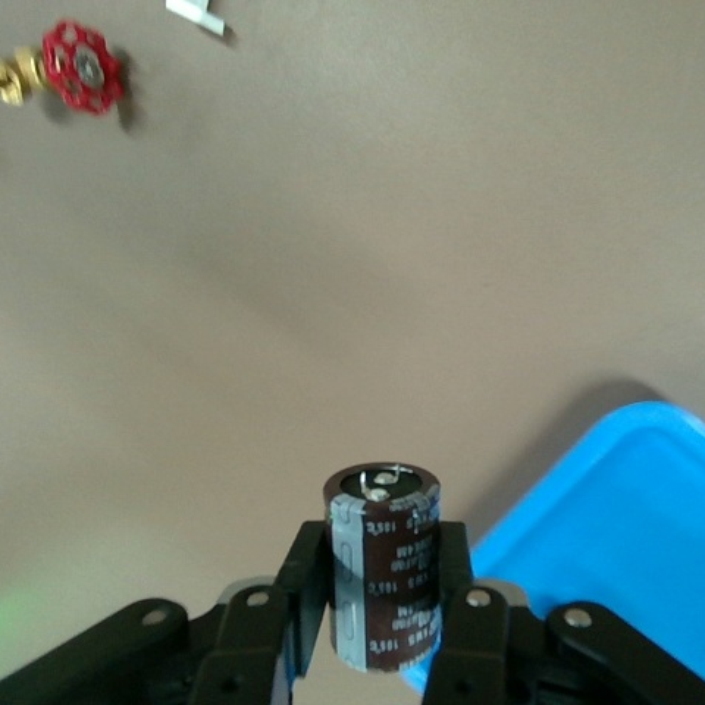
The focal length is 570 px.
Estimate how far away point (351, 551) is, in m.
0.137
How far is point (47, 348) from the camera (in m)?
0.434
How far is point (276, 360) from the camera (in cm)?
39.6
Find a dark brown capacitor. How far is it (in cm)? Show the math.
Location: (385, 586)
Opposite edges: (382, 463), (384, 671)
Size in the image = sqrt((384 - 382)^2 + (671 - 463)^2) = 208 px
Physical size: about 5.2 cm
Depth = focal length * physical size / size in the image = 570 * 5.2 / 208 = 14.2 cm
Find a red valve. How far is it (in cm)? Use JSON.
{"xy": [81, 65], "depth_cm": 34.2}
